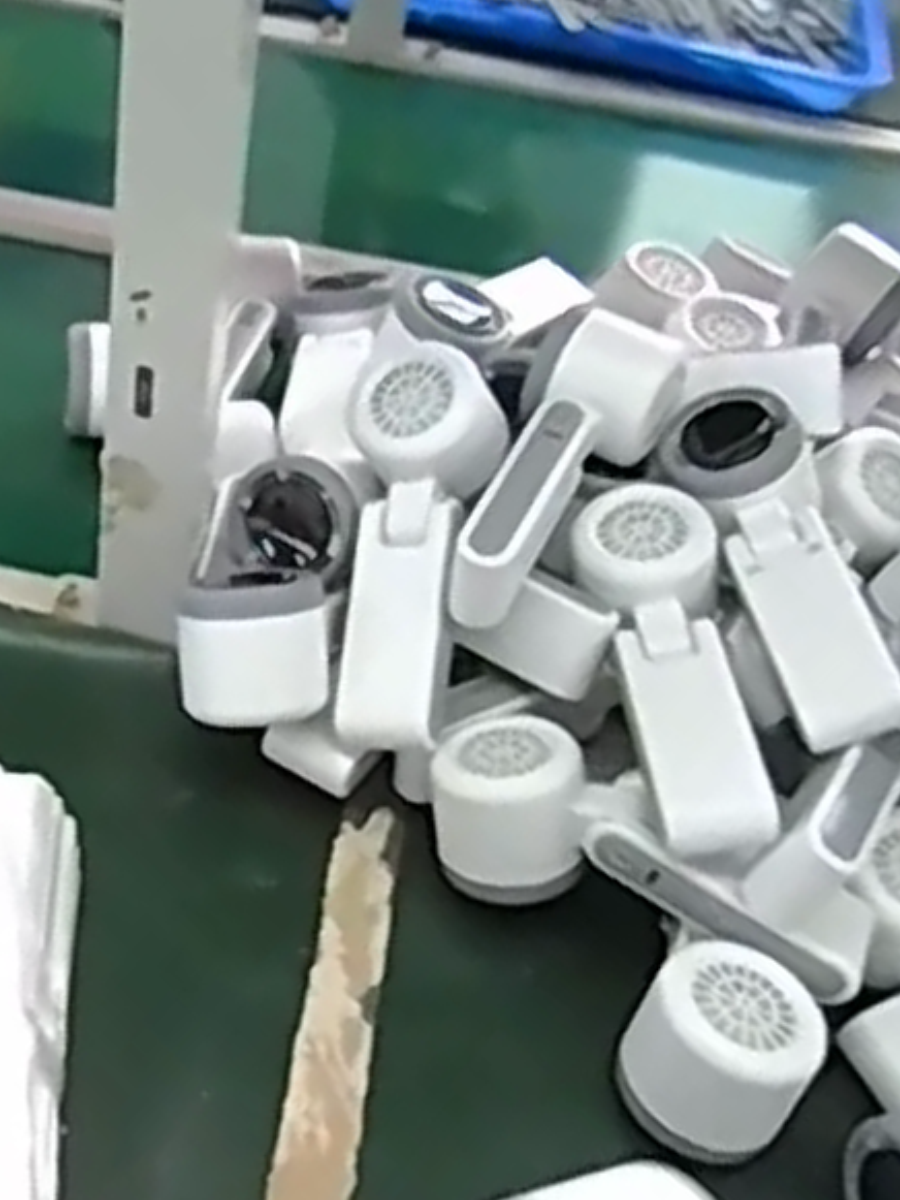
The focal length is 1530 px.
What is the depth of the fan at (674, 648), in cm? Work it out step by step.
Endpoints: (633, 482), (718, 860)
True size ≈ 14.9 cm
Size in the image = √((718 − 633)² + (860 − 482)²) = 387 px
Depth = focal length × true size ÷ size in the image = 1530 × 14.9 ÷ 387 = 58.9 cm
